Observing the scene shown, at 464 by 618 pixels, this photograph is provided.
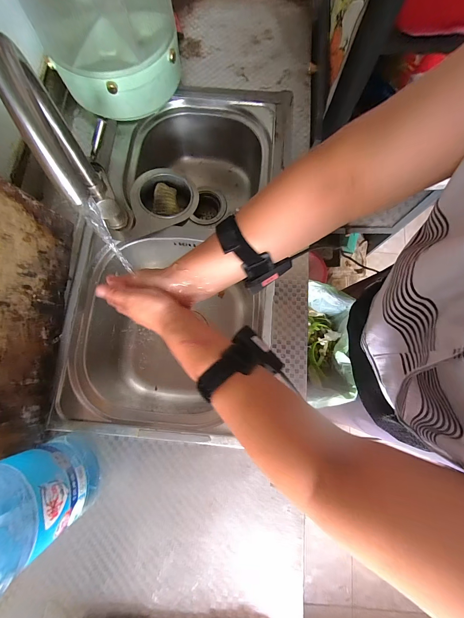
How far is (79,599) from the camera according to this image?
0.388m

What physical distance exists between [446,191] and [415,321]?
11.9cm

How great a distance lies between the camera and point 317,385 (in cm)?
58.3

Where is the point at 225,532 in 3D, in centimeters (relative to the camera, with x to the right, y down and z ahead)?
(-1.0, 34.1, 41.2)

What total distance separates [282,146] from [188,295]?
0.437 m

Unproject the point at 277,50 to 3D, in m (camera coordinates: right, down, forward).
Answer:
(0.105, -0.592, 0.620)

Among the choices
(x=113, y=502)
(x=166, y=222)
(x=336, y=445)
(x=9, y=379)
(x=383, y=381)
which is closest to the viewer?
(x=336, y=445)

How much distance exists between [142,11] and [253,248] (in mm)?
513

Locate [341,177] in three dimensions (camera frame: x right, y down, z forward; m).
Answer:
(0.104, -0.125, 0.256)

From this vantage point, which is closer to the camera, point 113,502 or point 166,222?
point 113,502

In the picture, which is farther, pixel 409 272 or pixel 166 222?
pixel 166 222

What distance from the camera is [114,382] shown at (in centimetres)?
56.5

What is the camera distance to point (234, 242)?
0.971ft

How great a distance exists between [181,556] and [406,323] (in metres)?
0.456

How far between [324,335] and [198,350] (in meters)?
0.430

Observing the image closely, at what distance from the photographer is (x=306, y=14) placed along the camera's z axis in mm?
642

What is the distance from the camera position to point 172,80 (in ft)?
1.771

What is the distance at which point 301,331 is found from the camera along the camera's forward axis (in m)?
0.485

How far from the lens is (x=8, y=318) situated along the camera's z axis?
0.373 m

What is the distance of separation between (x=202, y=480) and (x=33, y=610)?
0.936 feet

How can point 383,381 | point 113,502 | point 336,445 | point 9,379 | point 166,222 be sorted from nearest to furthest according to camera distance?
point 336,445
point 383,381
point 9,379
point 113,502
point 166,222

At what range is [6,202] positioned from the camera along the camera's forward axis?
36.9cm

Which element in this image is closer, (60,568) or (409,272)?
(409,272)
